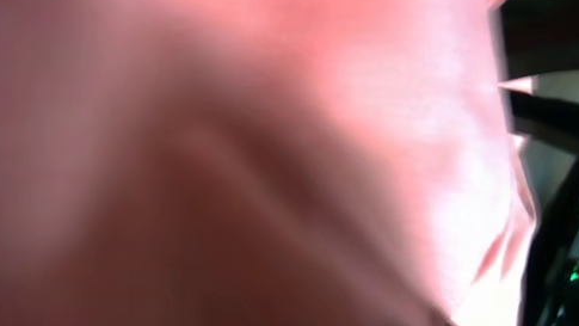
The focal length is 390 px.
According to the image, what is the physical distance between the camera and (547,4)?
0.064m

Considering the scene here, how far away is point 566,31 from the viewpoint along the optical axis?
6.2 cm

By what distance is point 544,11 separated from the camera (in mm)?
64

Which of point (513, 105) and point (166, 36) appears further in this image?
point (513, 105)

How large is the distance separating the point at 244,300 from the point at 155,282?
1.4cm

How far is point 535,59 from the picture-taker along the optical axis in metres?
0.069

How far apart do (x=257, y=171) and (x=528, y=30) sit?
0.178 ft

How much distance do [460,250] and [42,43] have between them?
8.4 centimetres

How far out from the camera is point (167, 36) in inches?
2.49

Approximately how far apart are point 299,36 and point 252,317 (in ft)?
0.161

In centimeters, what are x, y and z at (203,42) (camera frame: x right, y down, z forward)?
(-1.4, -2.0, 6.6)

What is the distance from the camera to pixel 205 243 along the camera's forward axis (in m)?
0.066

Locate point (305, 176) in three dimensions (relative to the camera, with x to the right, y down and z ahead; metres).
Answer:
(0.003, 0.002, 0.070)

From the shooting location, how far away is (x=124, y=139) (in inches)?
2.48

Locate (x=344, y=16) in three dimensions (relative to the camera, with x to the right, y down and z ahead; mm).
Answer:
(10, -26, 70)

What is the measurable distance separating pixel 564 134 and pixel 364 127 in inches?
1.79

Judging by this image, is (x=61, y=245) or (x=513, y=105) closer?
(x=61, y=245)

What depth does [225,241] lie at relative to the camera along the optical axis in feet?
0.218

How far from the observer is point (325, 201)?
0.231 feet

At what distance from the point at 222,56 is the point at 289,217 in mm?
30
